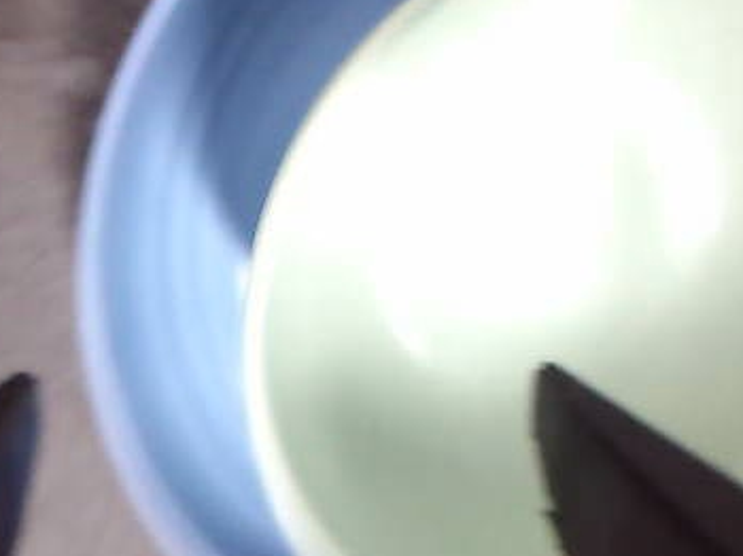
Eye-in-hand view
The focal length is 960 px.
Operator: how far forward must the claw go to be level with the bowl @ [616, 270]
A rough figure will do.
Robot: Approximately 3 inches.
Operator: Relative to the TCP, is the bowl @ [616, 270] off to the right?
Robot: Yep.
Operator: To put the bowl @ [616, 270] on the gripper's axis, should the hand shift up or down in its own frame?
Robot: Down.
